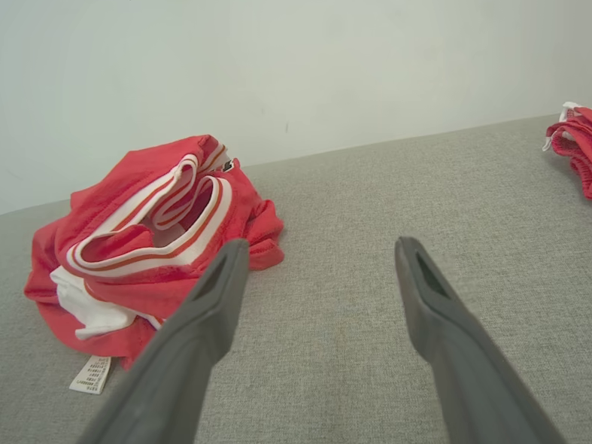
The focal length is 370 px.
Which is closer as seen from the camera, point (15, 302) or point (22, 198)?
point (15, 302)

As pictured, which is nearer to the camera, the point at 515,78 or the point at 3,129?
the point at 515,78

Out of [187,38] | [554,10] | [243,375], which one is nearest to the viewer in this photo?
[243,375]

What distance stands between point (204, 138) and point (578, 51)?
0.574 metres

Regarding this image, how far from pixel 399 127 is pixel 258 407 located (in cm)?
53.3

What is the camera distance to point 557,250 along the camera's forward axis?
220 mm

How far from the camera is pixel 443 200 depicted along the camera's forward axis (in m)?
0.296

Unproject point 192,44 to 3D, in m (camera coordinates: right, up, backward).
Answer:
(-0.163, 0.284, -0.611)

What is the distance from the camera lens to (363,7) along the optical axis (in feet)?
1.781

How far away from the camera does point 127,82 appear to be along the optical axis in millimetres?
661

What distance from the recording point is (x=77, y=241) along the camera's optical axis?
0.231 metres

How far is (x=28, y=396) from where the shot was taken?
0.246 metres

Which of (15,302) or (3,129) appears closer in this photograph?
(15,302)

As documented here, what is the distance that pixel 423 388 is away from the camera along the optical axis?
176 millimetres

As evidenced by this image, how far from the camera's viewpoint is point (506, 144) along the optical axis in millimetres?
362

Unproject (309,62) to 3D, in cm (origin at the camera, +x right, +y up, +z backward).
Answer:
(2.3, 25.5, -59.3)

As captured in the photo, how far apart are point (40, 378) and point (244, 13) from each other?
1.773 feet

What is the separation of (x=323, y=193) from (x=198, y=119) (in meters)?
0.398

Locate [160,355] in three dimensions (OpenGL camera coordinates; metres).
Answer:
(-0.026, -0.026, -0.071)

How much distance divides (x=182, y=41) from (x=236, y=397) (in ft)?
1.911

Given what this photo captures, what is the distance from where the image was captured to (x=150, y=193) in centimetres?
25.6

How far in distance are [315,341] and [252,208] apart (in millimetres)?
121

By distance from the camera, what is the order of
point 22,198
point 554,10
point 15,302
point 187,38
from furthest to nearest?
point 22,198, point 187,38, point 554,10, point 15,302
